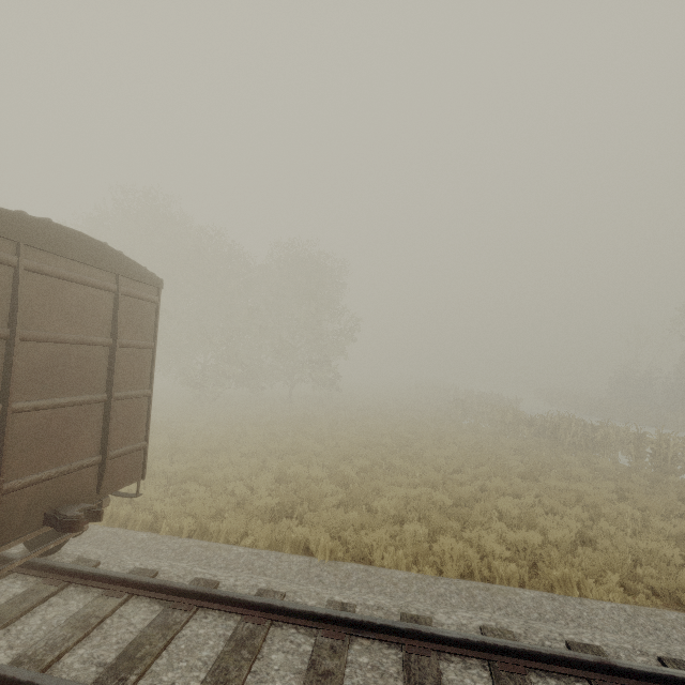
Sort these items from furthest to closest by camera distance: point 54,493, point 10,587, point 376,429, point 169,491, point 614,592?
point 376,429 > point 169,491 > point 614,592 > point 10,587 > point 54,493

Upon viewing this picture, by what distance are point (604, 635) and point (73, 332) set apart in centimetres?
837

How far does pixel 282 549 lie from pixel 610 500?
407 inches

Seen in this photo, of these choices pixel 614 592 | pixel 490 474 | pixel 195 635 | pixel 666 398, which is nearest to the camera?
pixel 195 635

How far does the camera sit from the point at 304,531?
718 centimetres

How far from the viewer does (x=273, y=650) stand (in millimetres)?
4051

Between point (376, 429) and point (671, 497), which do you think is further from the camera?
point (376, 429)

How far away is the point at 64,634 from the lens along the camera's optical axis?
4.06 meters

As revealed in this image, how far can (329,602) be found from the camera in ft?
15.9

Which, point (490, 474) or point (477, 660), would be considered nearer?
point (477, 660)

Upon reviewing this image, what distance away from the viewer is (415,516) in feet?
28.4

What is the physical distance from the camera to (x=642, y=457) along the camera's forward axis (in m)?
15.8

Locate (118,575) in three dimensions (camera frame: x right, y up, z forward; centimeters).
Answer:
(-321, -333, 491)

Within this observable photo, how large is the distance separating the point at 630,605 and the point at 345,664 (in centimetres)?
516

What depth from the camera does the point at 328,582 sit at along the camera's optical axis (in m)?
5.58

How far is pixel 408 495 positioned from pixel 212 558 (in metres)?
5.57

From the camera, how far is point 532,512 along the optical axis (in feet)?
27.4

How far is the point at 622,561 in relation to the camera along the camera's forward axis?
22.1 ft

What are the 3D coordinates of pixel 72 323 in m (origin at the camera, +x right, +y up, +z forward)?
(-3.74, 0.26, 4.74)

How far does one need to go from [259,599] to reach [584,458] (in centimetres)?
1609

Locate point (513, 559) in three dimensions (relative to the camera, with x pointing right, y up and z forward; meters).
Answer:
(3.59, -4.56, 7.20)

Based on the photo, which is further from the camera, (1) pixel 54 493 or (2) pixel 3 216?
(1) pixel 54 493
